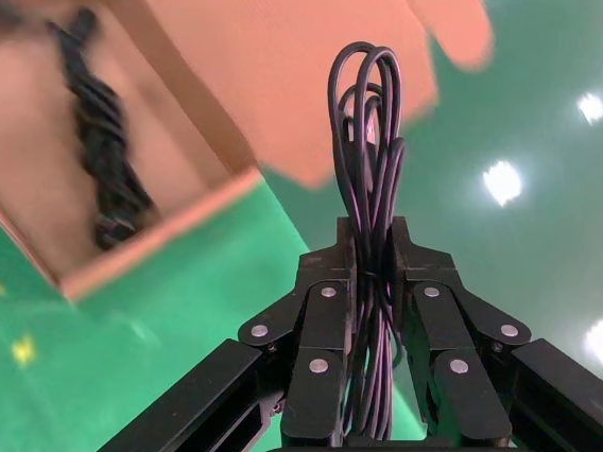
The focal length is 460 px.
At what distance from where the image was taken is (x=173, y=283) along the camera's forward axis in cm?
40.5

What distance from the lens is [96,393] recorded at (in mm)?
365

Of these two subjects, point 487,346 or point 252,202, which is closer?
point 487,346

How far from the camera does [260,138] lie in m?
0.41

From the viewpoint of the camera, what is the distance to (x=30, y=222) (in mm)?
381

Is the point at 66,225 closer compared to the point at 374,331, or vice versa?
the point at 374,331

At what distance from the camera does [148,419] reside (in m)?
0.08

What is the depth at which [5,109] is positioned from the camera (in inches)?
15.71

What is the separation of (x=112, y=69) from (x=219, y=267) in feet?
0.68

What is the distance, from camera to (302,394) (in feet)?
0.27

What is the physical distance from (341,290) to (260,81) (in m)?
0.31

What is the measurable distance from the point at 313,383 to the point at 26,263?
0.36 meters

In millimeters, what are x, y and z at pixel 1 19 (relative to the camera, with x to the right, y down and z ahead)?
(-252, -175, 416)

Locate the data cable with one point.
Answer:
(104,152)

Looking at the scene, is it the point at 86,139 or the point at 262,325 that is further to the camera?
the point at 86,139

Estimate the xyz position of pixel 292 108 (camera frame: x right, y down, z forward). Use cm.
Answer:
(-0.7, -9.9, 39.5)

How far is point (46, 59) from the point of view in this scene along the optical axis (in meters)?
0.42
